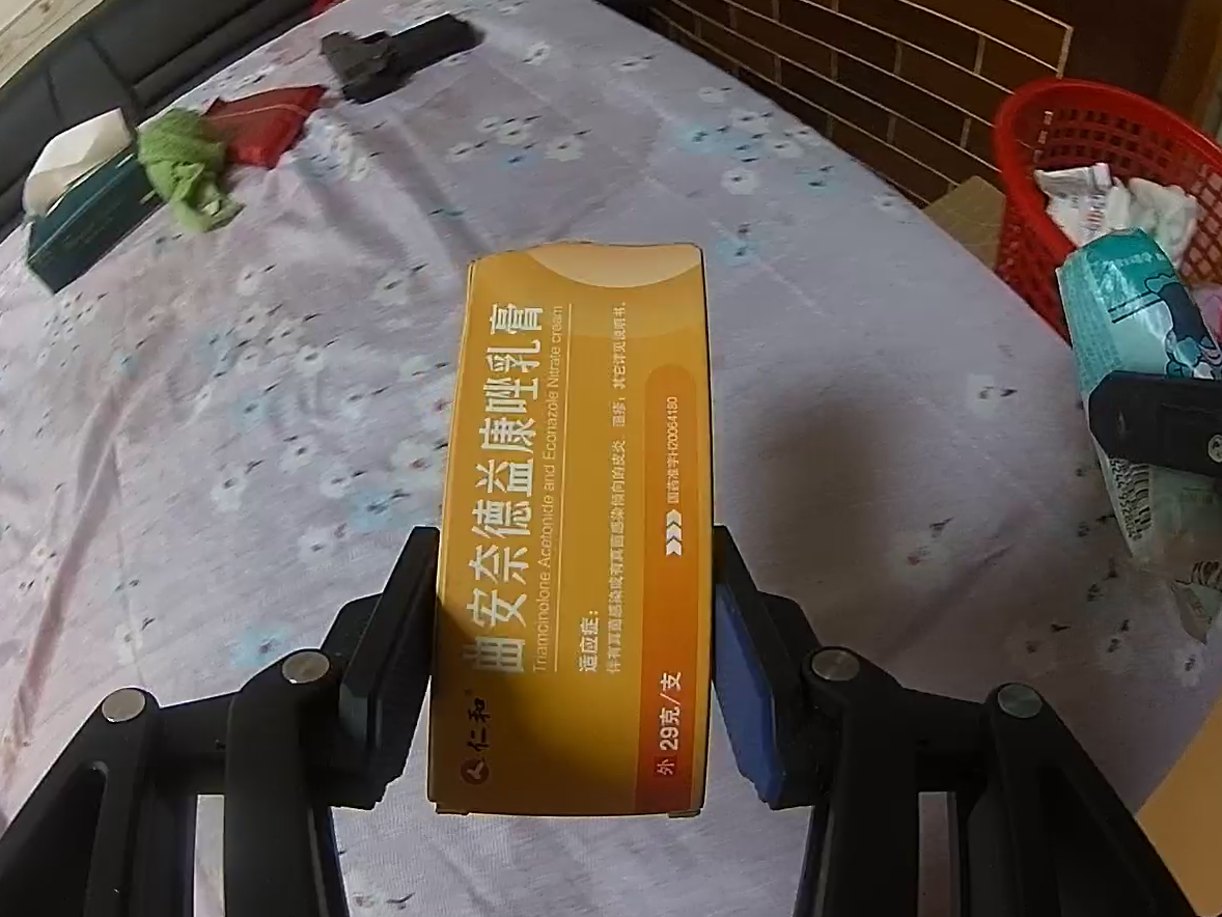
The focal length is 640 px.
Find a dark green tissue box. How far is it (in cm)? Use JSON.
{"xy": [99, 210], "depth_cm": 40.3}
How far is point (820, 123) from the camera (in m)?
0.793
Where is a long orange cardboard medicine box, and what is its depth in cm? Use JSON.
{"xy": [577, 509], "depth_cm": 10.0}
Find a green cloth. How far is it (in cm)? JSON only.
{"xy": [179, 154], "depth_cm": 39.3}
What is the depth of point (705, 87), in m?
0.347
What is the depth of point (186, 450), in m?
0.284
